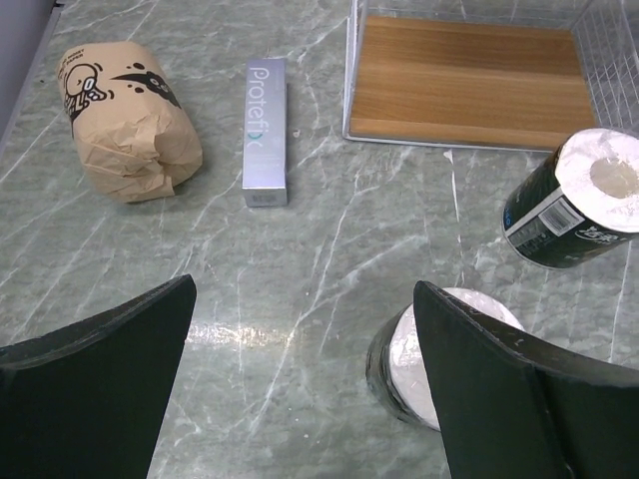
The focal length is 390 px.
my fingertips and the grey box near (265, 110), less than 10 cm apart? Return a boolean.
false

